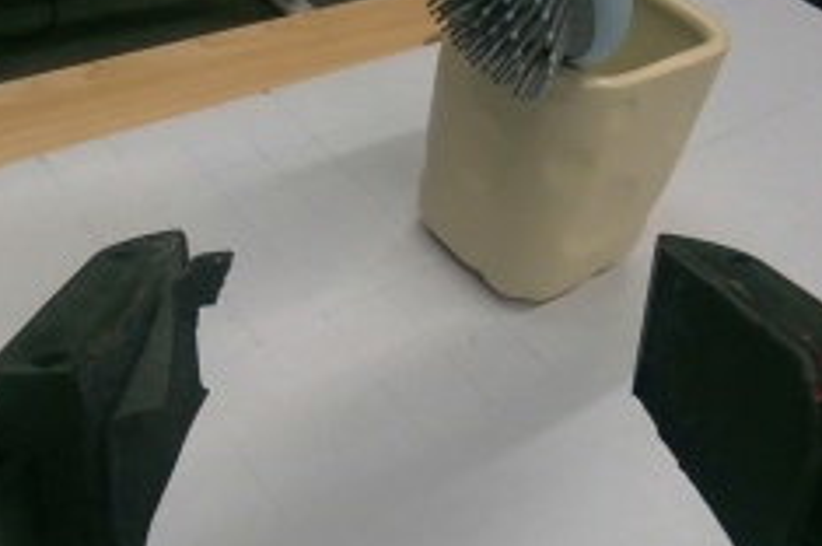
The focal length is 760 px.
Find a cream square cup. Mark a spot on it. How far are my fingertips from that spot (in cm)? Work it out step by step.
Where the fingertips would meet: at (415, 303), depth ~ 10.8 cm
Cream square cup: at (547, 169), depth ~ 26.5 cm
Ahead = object depth - fingertip depth = 26.5 - 10.8 = 15.7 cm
Right of the fingertips ~ 5.3 cm
Down from the fingertips ~ -5.4 cm
Distance = sqrt(ahead**2 + right**2 + down**2) = sqrt(15.7**2 + 5.3**2 + (-5.4)**2) = 17.4 cm
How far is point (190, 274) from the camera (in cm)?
10.8
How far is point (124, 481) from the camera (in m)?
0.083
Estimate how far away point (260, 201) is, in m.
0.349
